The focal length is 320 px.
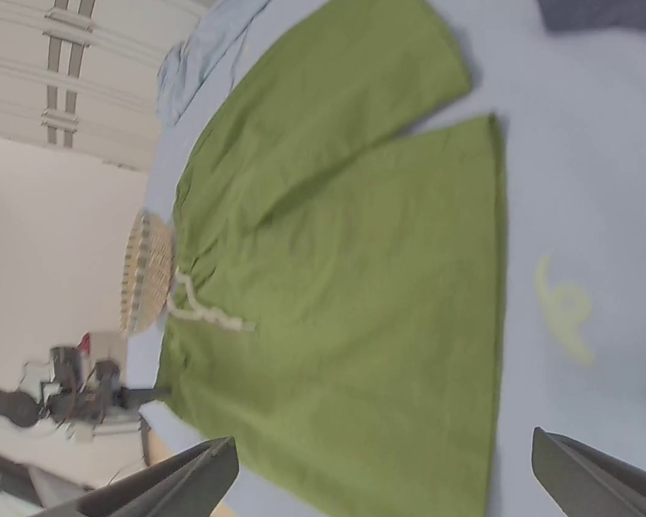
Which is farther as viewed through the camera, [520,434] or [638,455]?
[520,434]

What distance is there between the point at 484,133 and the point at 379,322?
13.0 centimetres

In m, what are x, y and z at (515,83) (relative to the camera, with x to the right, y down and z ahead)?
(0.108, -0.106, 0.153)

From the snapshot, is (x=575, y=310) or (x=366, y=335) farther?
(x=366, y=335)

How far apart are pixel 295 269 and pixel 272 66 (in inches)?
11.60

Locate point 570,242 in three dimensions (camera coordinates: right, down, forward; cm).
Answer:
(11.3, -0.9, 12.0)

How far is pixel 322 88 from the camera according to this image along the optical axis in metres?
0.311

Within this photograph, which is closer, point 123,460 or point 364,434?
point 364,434

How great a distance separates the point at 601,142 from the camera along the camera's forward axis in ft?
0.368

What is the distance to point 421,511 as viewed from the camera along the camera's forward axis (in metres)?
0.142

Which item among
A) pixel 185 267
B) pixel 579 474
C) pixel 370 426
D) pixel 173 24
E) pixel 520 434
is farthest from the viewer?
pixel 173 24

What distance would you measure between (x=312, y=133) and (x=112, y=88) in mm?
1896

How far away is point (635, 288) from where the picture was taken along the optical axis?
9.3cm

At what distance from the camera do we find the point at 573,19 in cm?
12.1

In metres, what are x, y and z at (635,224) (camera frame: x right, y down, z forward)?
(0.133, -0.018, 0.097)

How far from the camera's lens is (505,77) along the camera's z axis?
0.521 ft

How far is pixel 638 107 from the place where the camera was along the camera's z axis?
98 mm

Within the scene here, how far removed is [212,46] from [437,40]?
783mm

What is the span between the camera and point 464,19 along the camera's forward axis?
0.621 feet

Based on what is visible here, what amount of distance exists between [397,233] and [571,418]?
0.144 meters

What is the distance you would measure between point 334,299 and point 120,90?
195.8 cm

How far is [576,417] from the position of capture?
0.102m

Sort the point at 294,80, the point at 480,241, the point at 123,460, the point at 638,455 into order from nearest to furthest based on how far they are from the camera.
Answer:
the point at 638,455, the point at 480,241, the point at 294,80, the point at 123,460
